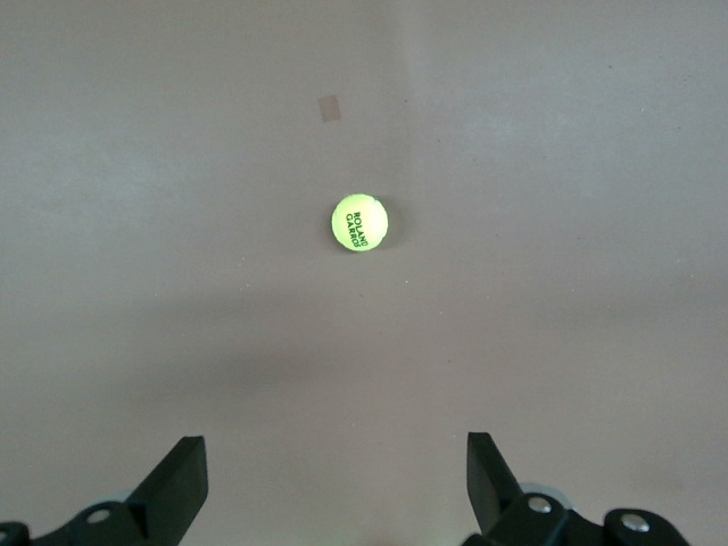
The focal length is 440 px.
Before grasping the tennis ball, what lateral and vertical alignment move is needed?
right by 1 millimeter, then up by 96 millimeters
How far forward, along the gripper's axis, is the tennis ball from the tips of the jaws?
367 millimeters
